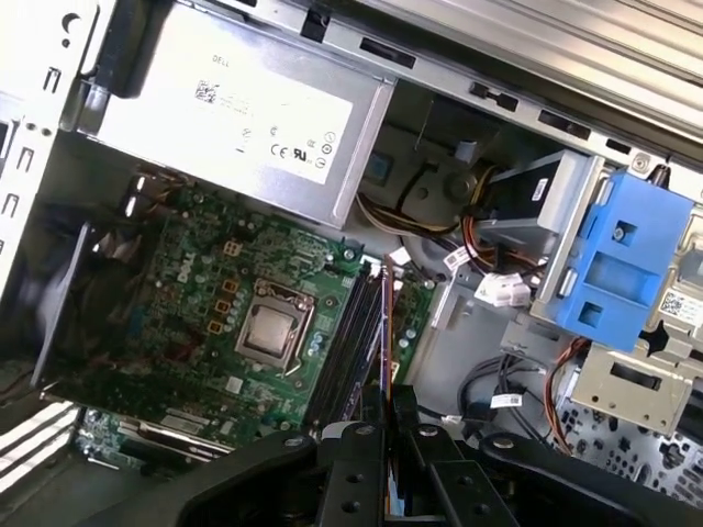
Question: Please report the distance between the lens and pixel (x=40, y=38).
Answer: ~0.193 m.

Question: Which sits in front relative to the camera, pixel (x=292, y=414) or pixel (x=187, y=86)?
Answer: Pixel (x=187, y=86).

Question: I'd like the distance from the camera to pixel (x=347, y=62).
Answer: ~0.211 m.

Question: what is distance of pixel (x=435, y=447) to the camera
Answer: ~0.110 m.

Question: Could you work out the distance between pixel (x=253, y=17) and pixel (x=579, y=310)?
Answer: ~0.211 m.

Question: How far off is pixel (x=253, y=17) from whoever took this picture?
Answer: ~0.202 m.

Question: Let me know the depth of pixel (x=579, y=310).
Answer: ~0.214 m.

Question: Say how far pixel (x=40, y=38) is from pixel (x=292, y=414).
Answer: ~0.305 m.

